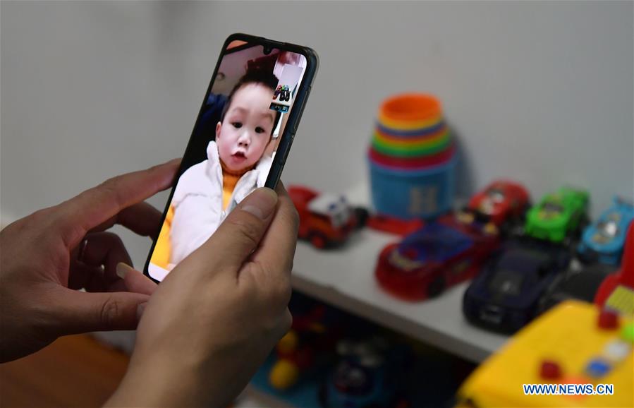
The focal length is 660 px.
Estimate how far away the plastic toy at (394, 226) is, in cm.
76.6
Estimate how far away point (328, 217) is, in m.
0.74
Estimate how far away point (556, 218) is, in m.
0.68
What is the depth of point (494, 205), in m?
0.72
